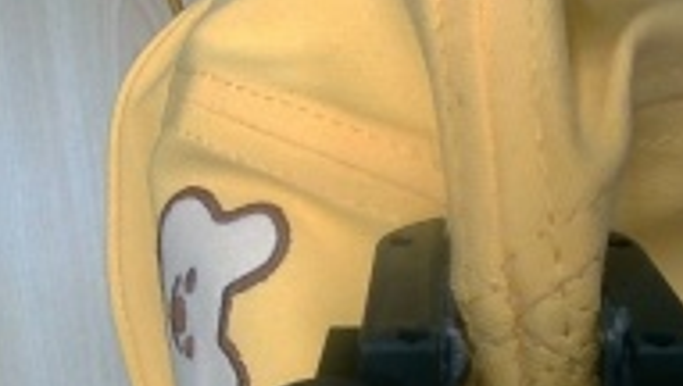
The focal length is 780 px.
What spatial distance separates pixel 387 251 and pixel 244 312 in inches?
1.51

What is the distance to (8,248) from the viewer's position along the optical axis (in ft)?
1.42

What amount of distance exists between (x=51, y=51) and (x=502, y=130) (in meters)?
0.43

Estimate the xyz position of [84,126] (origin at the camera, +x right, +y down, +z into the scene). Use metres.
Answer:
(-0.142, -0.036, 0.455)

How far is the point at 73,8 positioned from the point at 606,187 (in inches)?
17.48

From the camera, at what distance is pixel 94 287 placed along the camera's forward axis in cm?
42.7

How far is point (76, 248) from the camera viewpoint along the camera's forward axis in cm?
43.4

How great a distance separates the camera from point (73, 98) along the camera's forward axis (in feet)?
1.51

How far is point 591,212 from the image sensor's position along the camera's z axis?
0.278ft

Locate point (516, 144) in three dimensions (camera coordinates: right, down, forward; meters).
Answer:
(0.019, -0.005, 0.084)

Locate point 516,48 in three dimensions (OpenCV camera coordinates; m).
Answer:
(0.019, -0.015, 0.083)

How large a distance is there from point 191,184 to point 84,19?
0.36 meters

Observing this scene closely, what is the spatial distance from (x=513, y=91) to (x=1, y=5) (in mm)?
457

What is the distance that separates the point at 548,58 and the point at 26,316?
39.6cm

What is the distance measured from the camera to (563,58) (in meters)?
0.08

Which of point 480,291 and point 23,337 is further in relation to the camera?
point 23,337

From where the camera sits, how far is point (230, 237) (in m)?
0.13

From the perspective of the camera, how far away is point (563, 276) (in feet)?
0.27

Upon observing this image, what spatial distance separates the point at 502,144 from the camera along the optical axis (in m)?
0.08
